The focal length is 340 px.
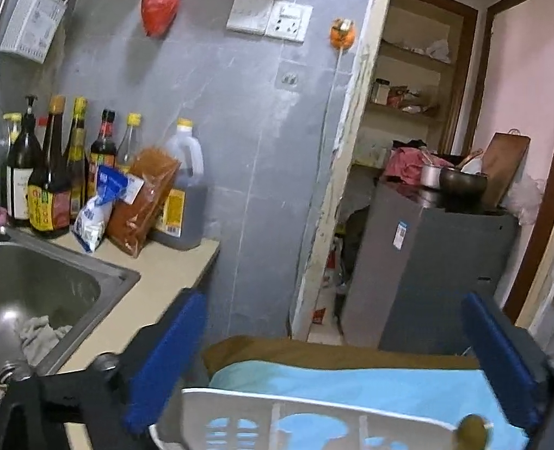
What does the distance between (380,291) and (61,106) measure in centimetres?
126.1

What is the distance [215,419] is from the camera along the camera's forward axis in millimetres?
190

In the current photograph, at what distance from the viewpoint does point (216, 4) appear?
0.611 metres

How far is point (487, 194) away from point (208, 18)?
128.8 cm

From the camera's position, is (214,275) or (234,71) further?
(214,275)

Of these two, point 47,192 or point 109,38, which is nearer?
point 47,192

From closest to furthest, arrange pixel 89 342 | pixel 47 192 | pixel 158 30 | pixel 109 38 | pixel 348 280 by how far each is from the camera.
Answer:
1. pixel 89 342
2. pixel 47 192
3. pixel 158 30
4. pixel 109 38
5. pixel 348 280

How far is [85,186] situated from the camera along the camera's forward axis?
0.671 metres

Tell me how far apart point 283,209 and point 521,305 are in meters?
0.827

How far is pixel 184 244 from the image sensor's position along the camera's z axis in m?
0.667

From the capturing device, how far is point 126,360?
0.261 ft

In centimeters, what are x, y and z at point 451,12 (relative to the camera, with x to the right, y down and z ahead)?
(105.7, -134.3, 158.2)

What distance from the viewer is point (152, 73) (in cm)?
66.3

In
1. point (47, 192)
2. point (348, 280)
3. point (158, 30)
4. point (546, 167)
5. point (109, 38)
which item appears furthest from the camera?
point (348, 280)

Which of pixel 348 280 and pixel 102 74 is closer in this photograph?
pixel 102 74

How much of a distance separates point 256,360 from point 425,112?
1961mm

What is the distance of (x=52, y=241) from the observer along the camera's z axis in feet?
1.811

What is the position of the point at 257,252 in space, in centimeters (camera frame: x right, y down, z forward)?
(-4.5, 6.4, 76.5)

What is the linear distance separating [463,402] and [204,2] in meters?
0.867

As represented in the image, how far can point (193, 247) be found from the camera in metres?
0.693

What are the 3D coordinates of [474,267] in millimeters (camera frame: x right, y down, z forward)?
(762, 179, 1140)

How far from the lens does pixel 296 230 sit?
74.9 centimetres

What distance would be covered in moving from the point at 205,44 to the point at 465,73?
1.746m
